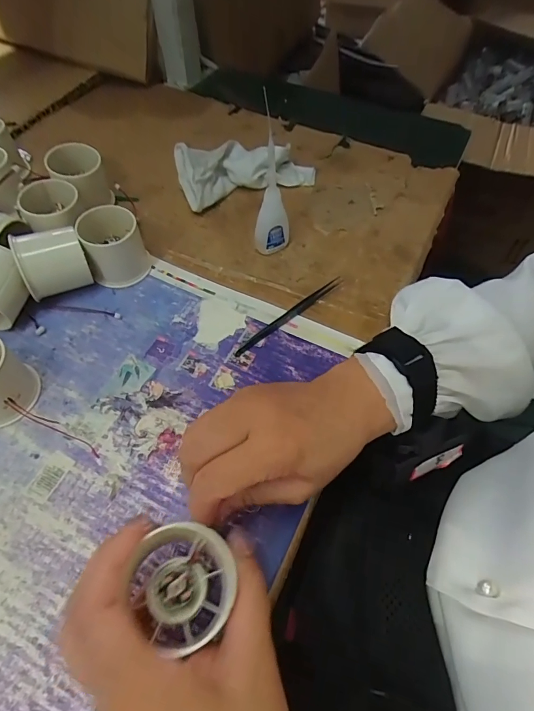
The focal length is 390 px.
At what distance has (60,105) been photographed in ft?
1.74

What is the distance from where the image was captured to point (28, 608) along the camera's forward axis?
9.14 inches

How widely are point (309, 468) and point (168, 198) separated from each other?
354mm

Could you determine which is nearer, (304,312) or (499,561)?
(499,561)

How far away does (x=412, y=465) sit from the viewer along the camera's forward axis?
270 millimetres

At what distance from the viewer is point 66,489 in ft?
0.89

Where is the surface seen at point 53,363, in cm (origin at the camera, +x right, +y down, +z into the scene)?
(-17.4, 0.7, 32.2)

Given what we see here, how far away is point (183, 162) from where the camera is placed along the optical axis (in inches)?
16.62

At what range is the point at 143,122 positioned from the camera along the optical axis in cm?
52.6

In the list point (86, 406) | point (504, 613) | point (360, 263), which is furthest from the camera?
point (360, 263)

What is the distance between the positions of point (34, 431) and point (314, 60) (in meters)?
0.94

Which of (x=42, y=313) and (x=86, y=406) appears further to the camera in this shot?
(x=42, y=313)

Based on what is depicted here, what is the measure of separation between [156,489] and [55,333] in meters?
0.17

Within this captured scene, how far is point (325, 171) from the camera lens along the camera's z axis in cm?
47.6

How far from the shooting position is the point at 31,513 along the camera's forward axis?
10.27 inches

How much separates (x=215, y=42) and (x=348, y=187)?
1.144 feet

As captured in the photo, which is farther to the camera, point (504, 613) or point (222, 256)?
point (222, 256)

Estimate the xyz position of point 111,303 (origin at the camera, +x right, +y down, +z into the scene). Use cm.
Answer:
(-13.9, -4.7, 35.4)

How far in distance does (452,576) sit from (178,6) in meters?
0.69

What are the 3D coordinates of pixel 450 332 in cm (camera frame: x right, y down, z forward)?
(12.6, -1.6, 27.3)

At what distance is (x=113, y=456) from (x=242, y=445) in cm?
12.2

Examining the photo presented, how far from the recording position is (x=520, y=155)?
93.6cm

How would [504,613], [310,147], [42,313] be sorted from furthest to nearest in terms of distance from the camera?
[310,147], [42,313], [504,613]
